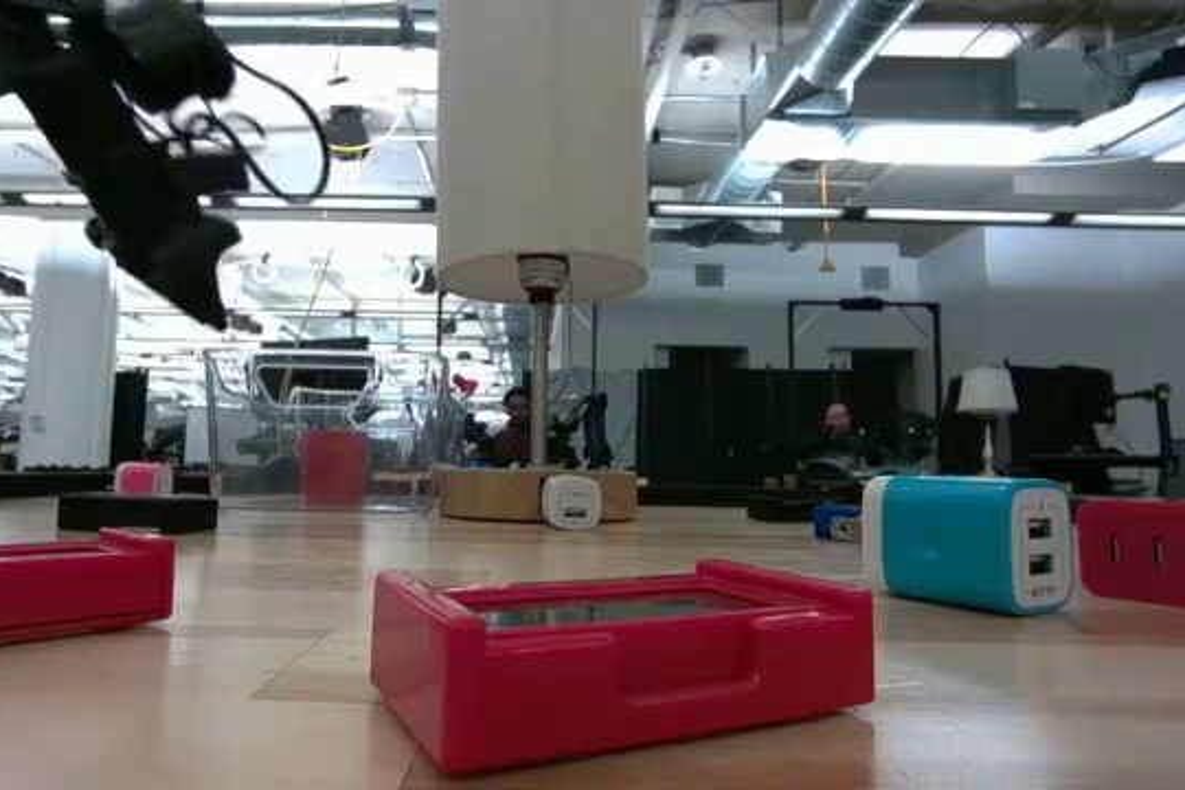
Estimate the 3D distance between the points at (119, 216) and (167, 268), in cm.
7.6
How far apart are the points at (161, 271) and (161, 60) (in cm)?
14.9
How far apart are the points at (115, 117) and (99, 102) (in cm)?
1.2
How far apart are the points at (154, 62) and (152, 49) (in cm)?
0.9
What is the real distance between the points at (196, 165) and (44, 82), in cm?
10.1
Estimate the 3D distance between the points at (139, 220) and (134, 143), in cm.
5.2
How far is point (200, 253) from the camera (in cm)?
47.7
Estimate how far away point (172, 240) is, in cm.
46.6
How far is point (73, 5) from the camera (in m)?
0.453
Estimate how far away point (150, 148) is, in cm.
50.1
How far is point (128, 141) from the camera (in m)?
0.488
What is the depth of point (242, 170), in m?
0.550
